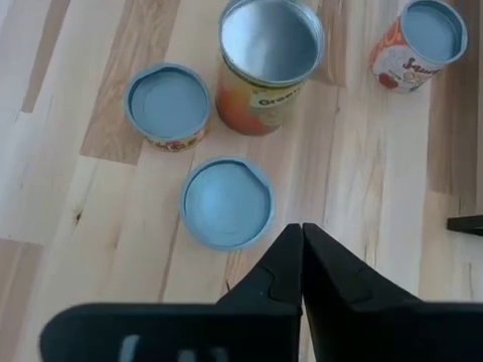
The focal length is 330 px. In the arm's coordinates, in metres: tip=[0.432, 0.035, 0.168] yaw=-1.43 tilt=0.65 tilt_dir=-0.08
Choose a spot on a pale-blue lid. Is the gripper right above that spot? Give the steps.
Pale-blue lid: pixel (226, 210)
Going straight down, the gripper lands at: (247, 260)
Offset right in the image ≈ -0.021 m
Offset up in the image ≈ 0.032 m
Image right, in the arm's axes = (cos(yaw), sin(yaw)) = (cos(-1.43), sin(-1.43)) = (0.140, -0.990)
Image up, in the arm's axes = (-sin(yaw), cos(yaw)) = (0.990, 0.140)
Move = offset right · image right + offset up · image up = -0.021 · (0.140, -0.990) + 0.032 · (0.990, 0.140) = (0.029, 0.025) m
Target = tip + move = (0.432, 0.035) + (0.029, 0.025) = (0.461, 0.060) m
Length of the move = √(0.029² + 0.025²) = 0.038 m
Lined up (within 0.02 m)? 0.038 ≥ 0.02, so no
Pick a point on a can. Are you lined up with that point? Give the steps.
Can: pixel (271, 30)
Going straight down, the gripper lands at: (247, 260)
Offset right in the image ≈ 0.001 m
Offset up in the image ≈ 0.140 m
Image right, in the arm's axes = (cos(yaw), sin(yaw)) = (cos(-1.43), sin(-1.43)) = (0.140, -0.990)
Image up, in the arm's axes = (-sin(yaw), cos(yaw)) = (0.990, 0.140)
Move = offset right · image right + offset up · image up = 0.001 · (0.140, -0.990) + 0.140 · (0.990, 0.140) = (0.139, 0.019) m
Target = tip + move = (0.432, 0.035) + (0.139, 0.019) = (0.571, 0.054) m
Length of the move = √(0.139² + 0.019²) = 0.140 m
Lined up (within 0.02 m)? 0.140 ≥ 0.02, so no
